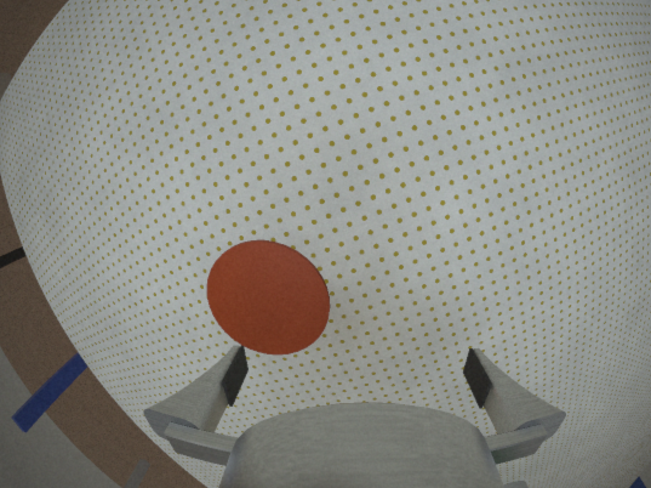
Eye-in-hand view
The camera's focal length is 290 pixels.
(1) Given the spot at 420,109 and the coaster @ 268,298, return the one closer to the camera. Tell me briefly.
Solution: The spot at 420,109, by the look of it.
(2) Given the spot at 378,293 and the spot at 390,112, return the one closer to the camera. Tell me briefly.
Solution: The spot at 390,112, by the look of it.
(3) Given the spot at 430,351 and the spot at 501,106, return the one closer to the camera. Tell me briefly.
Solution: The spot at 501,106, by the look of it.
(4) Distance of the spot at 564,251 from the lens? Tell me briefly.
Solution: Roughly 16.5 cm from the viewpoint.
(5) depth from camera for the spot at 445,245
Tell me briefly.
Solution: Close to 17.3 cm.
(6) Let me check the distance from the coaster @ 268,298 to the spot at 390,112. Tell me briefly.
Solution: Around 13.9 cm.
(7) Length of the straight line joining the spot at 420,109 and the spot at 378,293? Tell me briefly.
Solution: Roughly 11.7 cm in a straight line.
